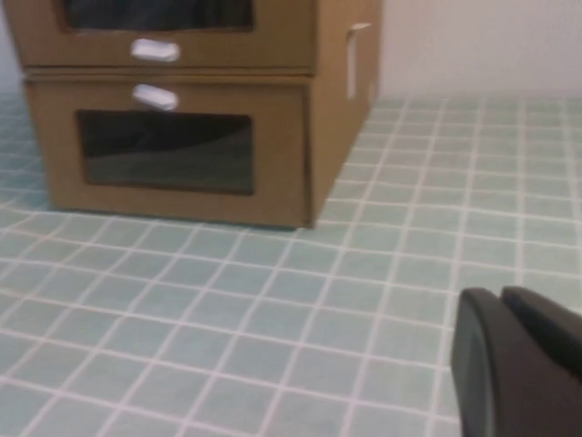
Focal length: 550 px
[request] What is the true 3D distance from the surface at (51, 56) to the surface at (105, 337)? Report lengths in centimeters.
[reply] 26 centimeters
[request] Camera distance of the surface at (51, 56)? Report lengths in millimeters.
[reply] 490 millimeters
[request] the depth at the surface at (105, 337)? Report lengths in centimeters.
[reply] 41 centimeters
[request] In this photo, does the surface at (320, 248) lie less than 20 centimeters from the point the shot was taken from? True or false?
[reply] False
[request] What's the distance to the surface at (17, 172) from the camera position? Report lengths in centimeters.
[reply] 67 centimeters
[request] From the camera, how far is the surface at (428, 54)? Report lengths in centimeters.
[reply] 75 centimeters
